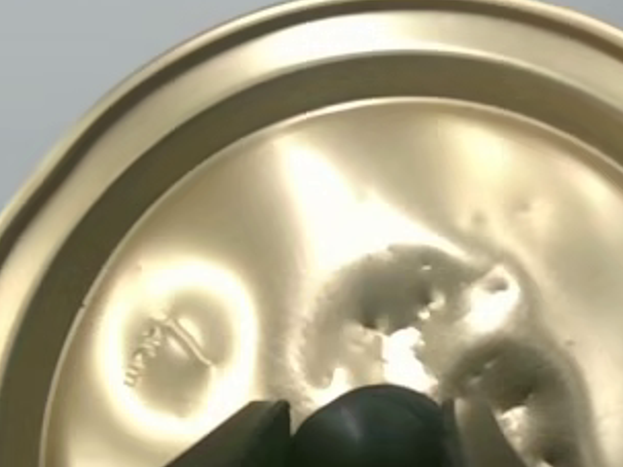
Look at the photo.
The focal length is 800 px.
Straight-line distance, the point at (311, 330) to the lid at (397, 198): 28 mm.
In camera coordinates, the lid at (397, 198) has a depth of 146 mm.
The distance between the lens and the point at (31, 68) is 423 mm.
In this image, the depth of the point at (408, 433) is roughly 119 mm.
